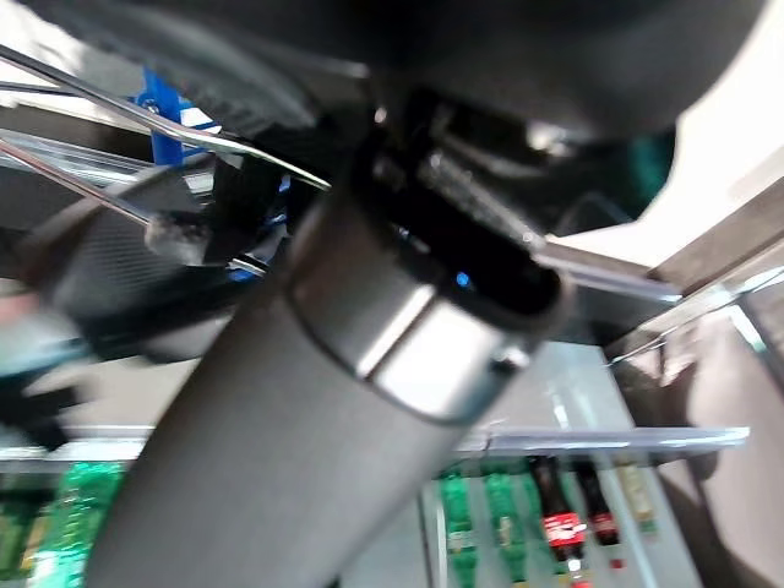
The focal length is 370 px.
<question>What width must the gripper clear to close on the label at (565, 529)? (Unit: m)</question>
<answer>around 0.06 metres</answer>
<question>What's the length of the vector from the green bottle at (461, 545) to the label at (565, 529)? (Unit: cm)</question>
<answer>around 22 centimetres</answer>
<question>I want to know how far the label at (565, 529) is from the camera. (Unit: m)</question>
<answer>around 0.62 metres</answer>
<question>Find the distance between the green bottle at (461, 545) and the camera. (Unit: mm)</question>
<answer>around 734 millimetres</answer>
